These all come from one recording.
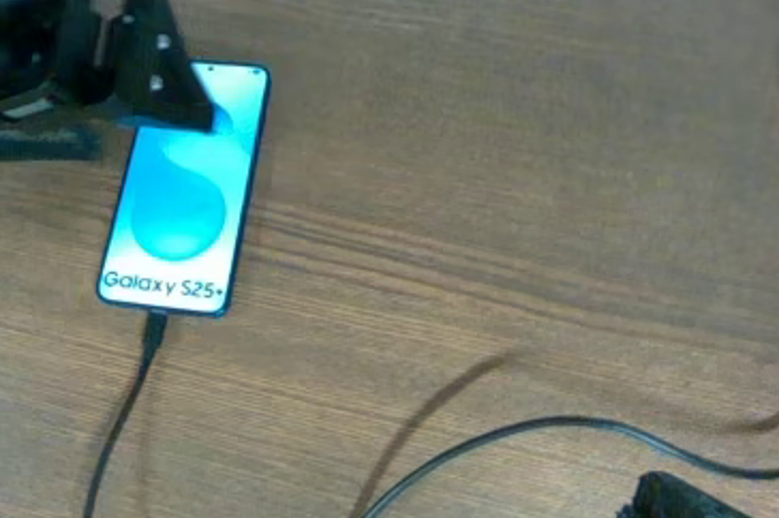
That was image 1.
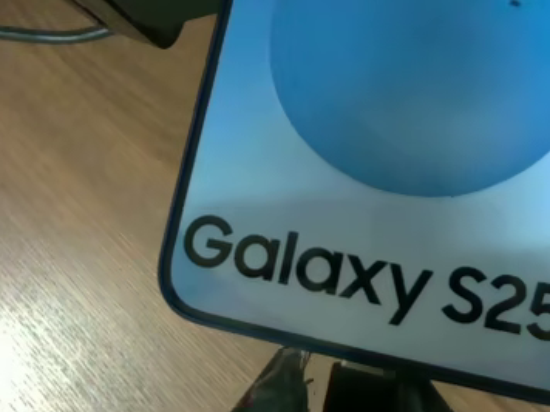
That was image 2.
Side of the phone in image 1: left.
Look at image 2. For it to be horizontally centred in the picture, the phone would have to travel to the left.
